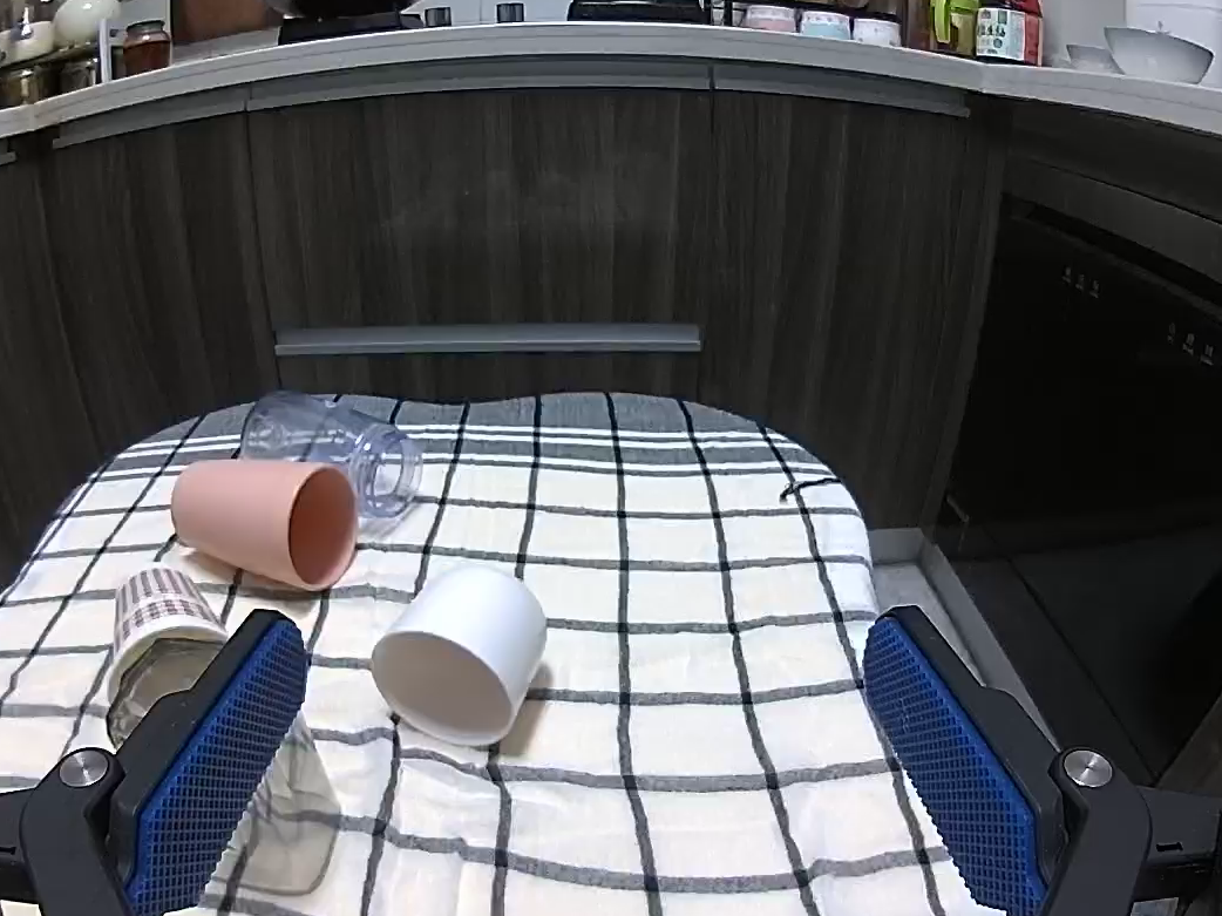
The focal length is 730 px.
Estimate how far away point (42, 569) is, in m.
0.387
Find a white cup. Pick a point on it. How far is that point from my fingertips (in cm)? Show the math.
Where the fingertips would meet: pixel (590, 616), depth ≈ 12.9 cm
White cup: pixel (463, 653), depth ≈ 27.5 cm
Forward = object depth - fingertip depth = 27.5 - 12.9 = 14.6 cm
Right of the fingertips ≈ -4.9 cm
Down from the fingertips ≈ 5.8 cm
Straight-line distance = √(forward² + right² + down²) = √(14.6² + (-4.9)² + 5.8²) = 16.5 cm
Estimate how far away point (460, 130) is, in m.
0.822
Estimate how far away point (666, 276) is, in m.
0.909
